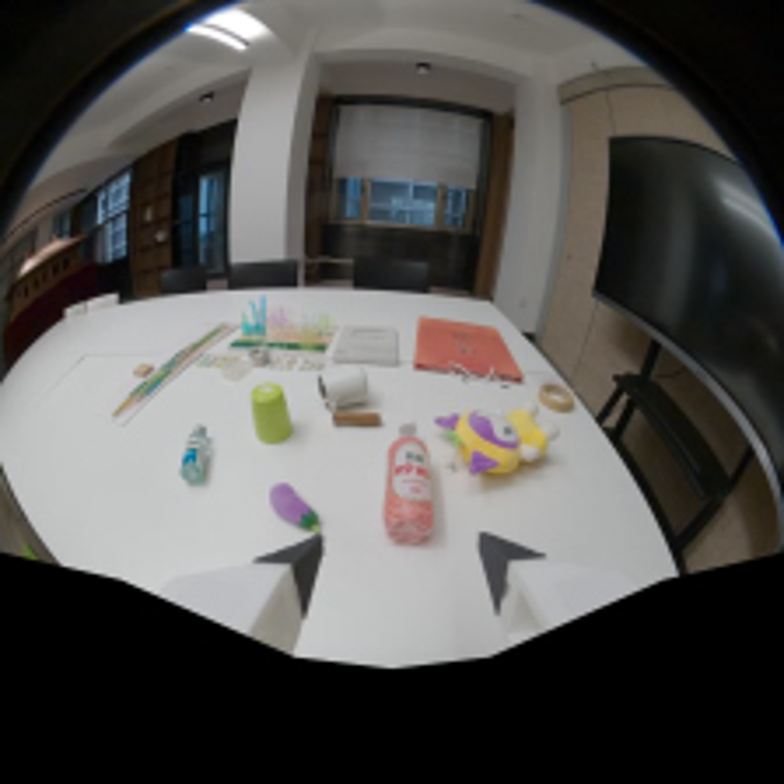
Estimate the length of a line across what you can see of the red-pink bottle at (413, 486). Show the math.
Physical span: about 5.9 cm
Endpoints: (386, 486), (432, 486)
Span in the image = 432 - 386 = 46 px
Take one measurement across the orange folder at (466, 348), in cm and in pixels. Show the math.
Physical span: about 27.5 cm
Endpoints: (419, 342), (509, 355)
Span in the image = sqrt((509 - 419)^2 + (355 - 342)^2) = 91 px
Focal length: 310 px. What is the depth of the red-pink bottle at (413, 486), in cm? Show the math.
Distance from the camera = focal length * physical span / span in the image = 310 * 5.9 / 46 = 39.8 cm
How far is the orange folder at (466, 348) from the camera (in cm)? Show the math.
Distance from the camera = focal length * physical span / span in the image = 310 * 27.5 / 91 = 93.7 cm
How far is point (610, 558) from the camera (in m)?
0.329
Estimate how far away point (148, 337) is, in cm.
88.0
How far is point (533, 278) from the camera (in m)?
2.650
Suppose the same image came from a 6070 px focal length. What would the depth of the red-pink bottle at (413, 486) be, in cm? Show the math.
Distance from the camera = focal length * physical span / span in the image = 6070 * 5.9 / 46 = 778.5 cm
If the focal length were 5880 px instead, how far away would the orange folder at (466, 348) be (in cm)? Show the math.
Distance from the camera = focal length * physical span / span in the image = 5880 * 27.5 / 91 = 1776.9 cm
